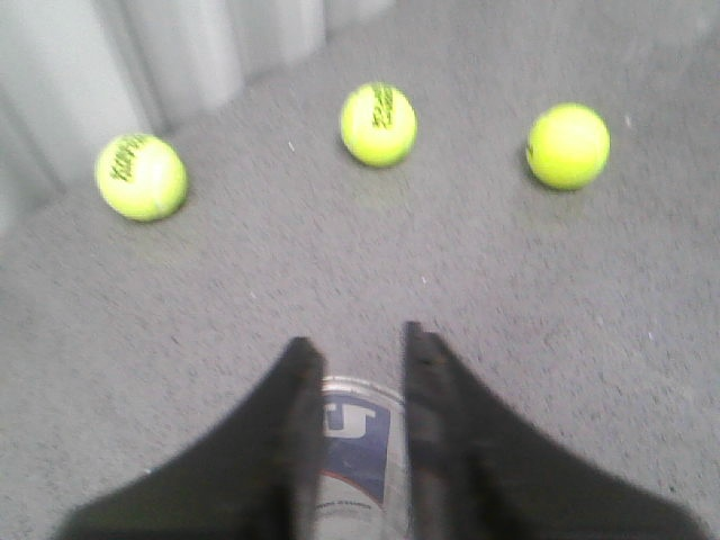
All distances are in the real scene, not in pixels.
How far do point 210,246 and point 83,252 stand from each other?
0.104m

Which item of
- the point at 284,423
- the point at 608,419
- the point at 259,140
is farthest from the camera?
the point at 259,140

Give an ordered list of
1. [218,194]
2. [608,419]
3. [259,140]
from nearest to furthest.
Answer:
1. [608,419]
2. [218,194]
3. [259,140]

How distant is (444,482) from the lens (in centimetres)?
8.6

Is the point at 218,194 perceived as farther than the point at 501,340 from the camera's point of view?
Yes

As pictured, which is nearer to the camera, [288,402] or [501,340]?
[288,402]

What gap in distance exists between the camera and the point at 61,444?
36.2cm

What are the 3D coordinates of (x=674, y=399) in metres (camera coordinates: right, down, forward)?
(0.209, 0.103, 0.370)

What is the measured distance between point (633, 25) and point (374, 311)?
1.612 ft

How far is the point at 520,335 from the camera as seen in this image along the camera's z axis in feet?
1.319

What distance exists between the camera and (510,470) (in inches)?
2.72

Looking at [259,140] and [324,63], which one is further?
[324,63]

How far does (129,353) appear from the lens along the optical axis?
15.82 inches

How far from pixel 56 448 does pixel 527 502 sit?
1.259 feet

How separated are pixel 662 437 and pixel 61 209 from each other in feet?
1.634

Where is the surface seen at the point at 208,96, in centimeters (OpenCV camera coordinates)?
(-16.0, -15.6, 58.1)

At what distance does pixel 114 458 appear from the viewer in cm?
35.7

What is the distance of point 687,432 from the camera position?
357 millimetres

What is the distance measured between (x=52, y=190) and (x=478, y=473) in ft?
1.730

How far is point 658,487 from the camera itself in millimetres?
337

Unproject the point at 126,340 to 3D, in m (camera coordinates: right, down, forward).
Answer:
(-0.172, 0.070, 0.408)

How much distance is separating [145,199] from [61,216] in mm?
101

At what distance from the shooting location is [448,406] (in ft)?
0.290
